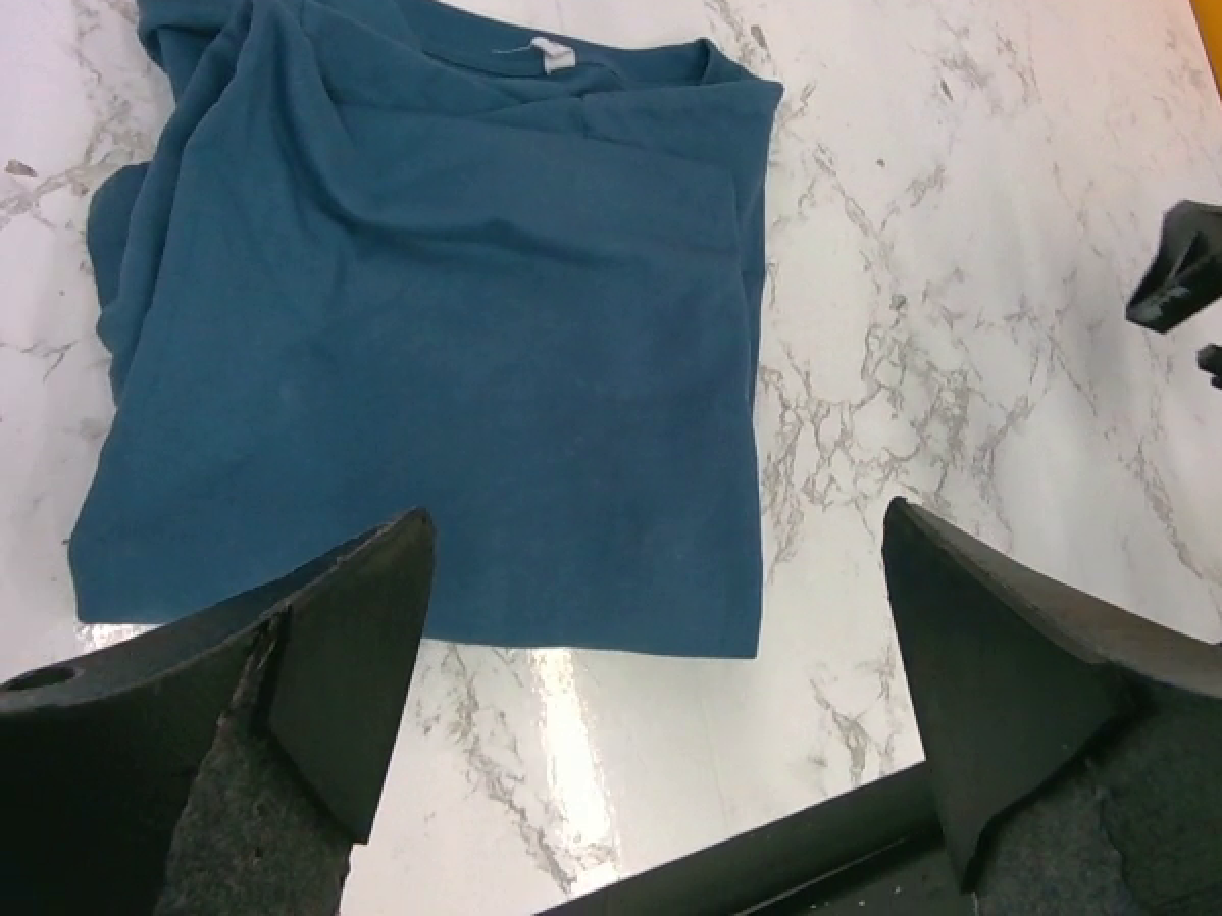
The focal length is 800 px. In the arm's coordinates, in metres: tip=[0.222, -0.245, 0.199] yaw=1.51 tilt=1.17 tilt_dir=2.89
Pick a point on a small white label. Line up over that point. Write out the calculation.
Small white label: at (559, 58)
Spot straight below the gripper: (483, 583)
Offset right in the image ≈ 0.023 m
Offset up in the image ≈ 0.233 m
Image right, in the arm's axes = (cos(yaw), sin(yaw)) = (cos(1.51), sin(1.51)) = (0.061, 0.998)
Image up, in the arm's axes = (-sin(yaw), cos(yaw)) = (-0.998, 0.061)
Move = offset right × image right + offset up × image up = 0.023 × (0.061, 0.998) + 0.233 × (-0.998, 0.061) = (-0.231, 0.037) m
New position = tip + move = (0.222, -0.245) + (-0.231, 0.037) = (-0.009, -0.208) m
Length of the move = √((-0.231)² + 0.037²) = 0.234 m
Lined up to begin with (within 0.02 m)? 0.234 ≥ 0.02, so no
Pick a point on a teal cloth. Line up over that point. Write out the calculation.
Teal cloth: at (415, 268)
Spot straight below the gripper: (483, 583)
Offset right in the image ≈ -0.032 m
Offset up in the image ≈ 0.120 m
Image right, in the arm's axes = (cos(yaw), sin(yaw)) = (cos(1.51), sin(1.51)) = (0.061, 0.998)
Image up, in the arm's axes = (-sin(yaw), cos(yaw)) = (-0.998, 0.061)
Move = offset right × image right + offset up × image up = -0.032 × (0.061, 0.998) + 0.120 × (-0.998, 0.061) = (-0.122, -0.025) m
New position = tip + move = (0.222, -0.245) + (-0.122, -0.025) = (0.100, -0.270) m
Length of the move = √((-0.122)² + (-0.025)²) = 0.125 m
Lined up to begin with (within 0.02 m)? 0.125 ≥ 0.02, so no
